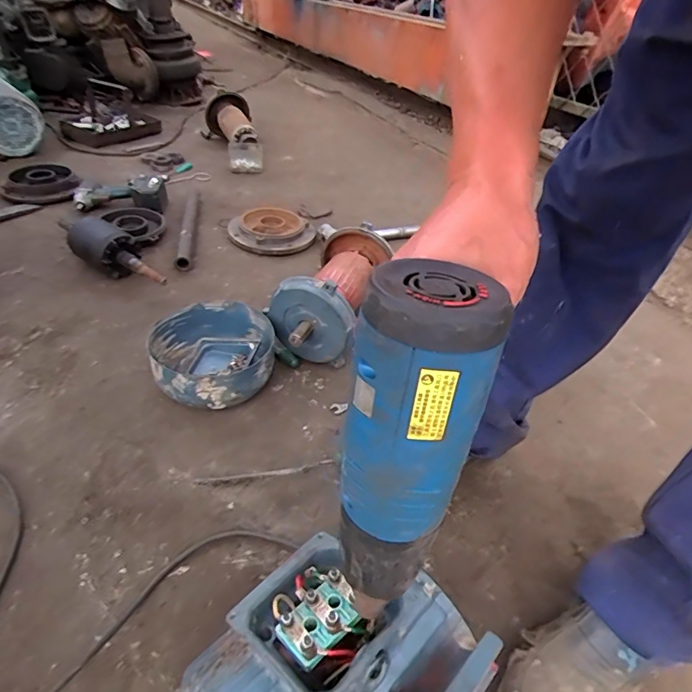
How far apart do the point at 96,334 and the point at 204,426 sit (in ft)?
1.14

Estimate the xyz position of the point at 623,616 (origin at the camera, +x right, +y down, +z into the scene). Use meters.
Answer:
(0.296, 0.289, 0.501)

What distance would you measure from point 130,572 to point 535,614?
53.1 cm

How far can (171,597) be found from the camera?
1.953ft

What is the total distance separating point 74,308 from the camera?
3.313 feet

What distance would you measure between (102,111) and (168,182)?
679mm

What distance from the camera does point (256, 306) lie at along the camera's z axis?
112.4cm

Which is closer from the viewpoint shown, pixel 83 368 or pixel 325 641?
pixel 325 641

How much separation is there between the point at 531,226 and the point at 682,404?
101.3 cm

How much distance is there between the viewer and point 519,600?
0.62 m

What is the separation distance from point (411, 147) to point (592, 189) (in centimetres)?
165.5

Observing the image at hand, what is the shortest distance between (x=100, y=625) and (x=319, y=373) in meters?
0.53

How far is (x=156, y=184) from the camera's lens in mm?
1372

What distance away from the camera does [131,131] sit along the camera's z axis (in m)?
1.80

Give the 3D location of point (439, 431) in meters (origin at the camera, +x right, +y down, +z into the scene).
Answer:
(0.045, 0.041, 0.226)

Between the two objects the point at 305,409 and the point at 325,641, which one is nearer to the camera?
the point at 325,641

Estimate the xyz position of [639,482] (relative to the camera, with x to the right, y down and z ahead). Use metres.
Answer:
(0.497, 0.231, 0.793)

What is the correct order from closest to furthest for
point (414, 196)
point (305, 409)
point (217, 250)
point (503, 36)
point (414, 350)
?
1. point (414, 350)
2. point (503, 36)
3. point (305, 409)
4. point (217, 250)
5. point (414, 196)

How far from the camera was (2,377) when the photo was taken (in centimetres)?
85.6

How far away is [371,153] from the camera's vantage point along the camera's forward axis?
1.94m

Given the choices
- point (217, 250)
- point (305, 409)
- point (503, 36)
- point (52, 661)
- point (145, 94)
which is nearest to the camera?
point (503, 36)

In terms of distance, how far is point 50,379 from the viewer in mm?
861

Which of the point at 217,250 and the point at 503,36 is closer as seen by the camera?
the point at 503,36
